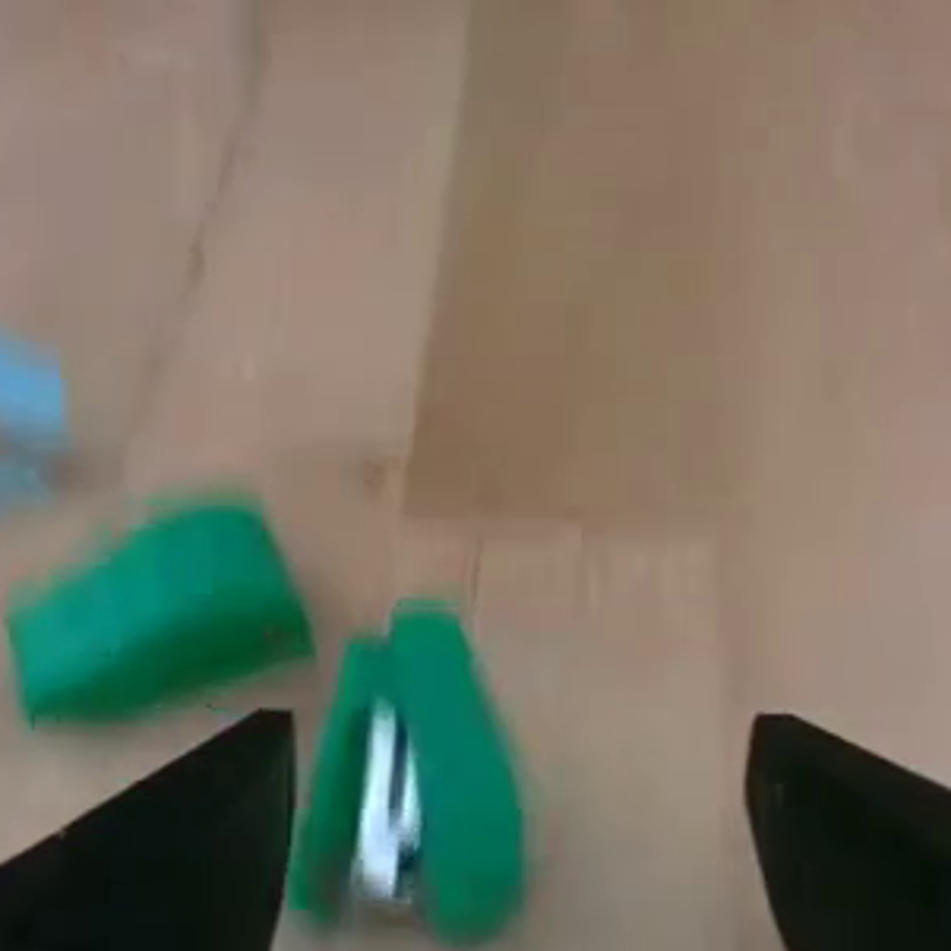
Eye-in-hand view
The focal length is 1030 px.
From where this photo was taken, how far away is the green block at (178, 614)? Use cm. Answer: 13 cm
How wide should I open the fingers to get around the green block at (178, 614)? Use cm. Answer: 2 cm
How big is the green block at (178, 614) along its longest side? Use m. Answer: 0.04 m
